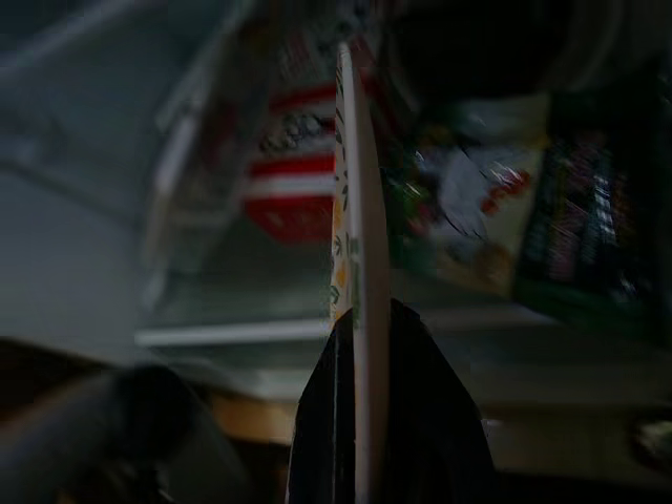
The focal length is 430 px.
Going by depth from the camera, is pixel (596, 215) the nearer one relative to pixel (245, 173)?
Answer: Yes.
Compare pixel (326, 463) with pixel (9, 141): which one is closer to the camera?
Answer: Pixel (326, 463).
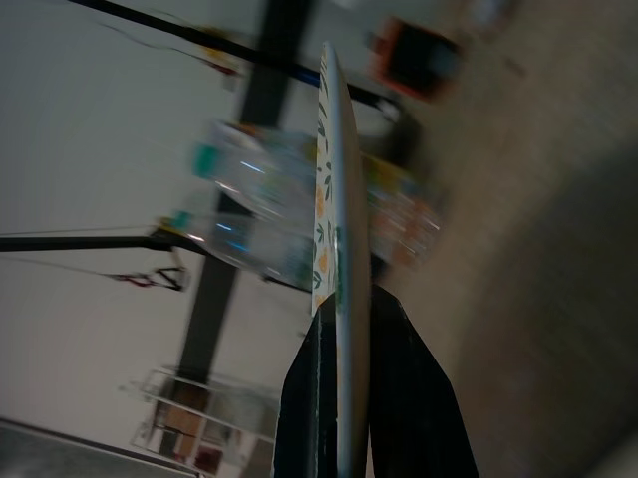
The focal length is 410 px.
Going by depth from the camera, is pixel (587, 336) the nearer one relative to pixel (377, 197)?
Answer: Yes.
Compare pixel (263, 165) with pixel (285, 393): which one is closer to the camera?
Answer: Pixel (285, 393).
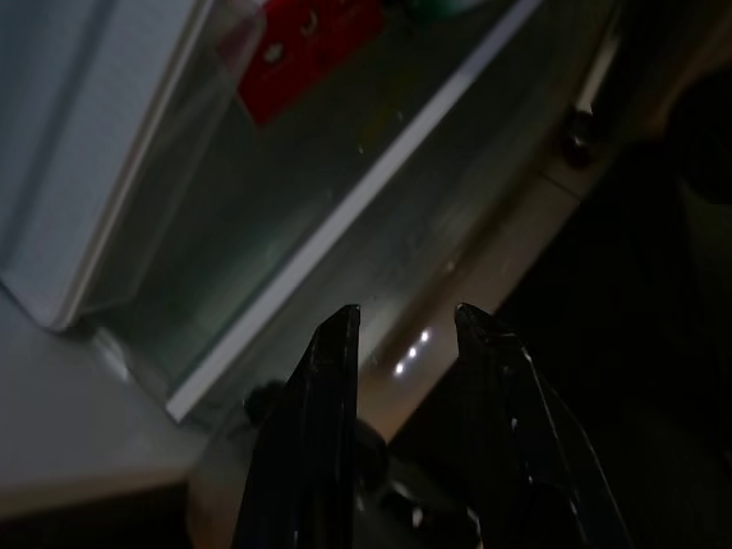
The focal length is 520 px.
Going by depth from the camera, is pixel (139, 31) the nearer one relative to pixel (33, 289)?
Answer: Yes.
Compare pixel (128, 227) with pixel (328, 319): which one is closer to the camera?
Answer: Pixel (328, 319).
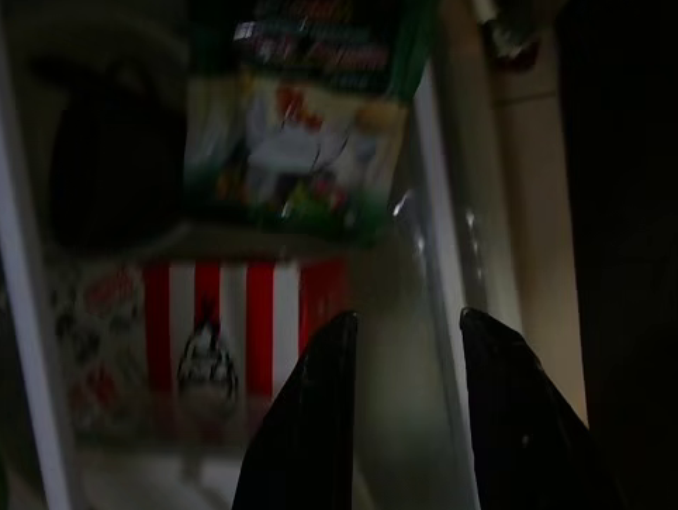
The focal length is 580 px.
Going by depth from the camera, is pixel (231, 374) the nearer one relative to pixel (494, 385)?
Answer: No.
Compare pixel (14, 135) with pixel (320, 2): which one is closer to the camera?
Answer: Pixel (14, 135).
